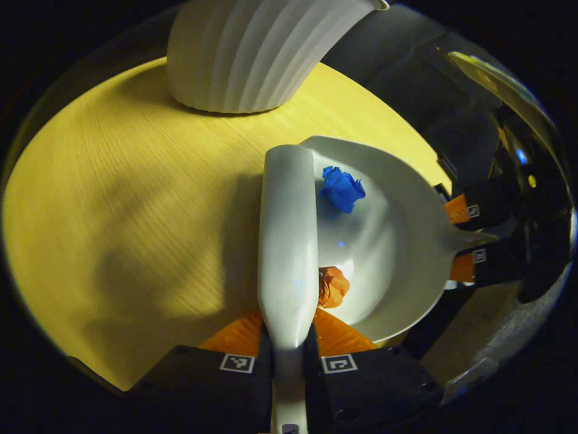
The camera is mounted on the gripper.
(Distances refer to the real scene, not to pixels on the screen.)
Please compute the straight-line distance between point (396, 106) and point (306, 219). Straight line: 74.5cm.
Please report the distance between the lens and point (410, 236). Maybe 18.6cm.
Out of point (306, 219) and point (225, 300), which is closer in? It looks like point (306, 219) is nearer.
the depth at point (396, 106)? Roughly 53.0cm from the viewpoint.
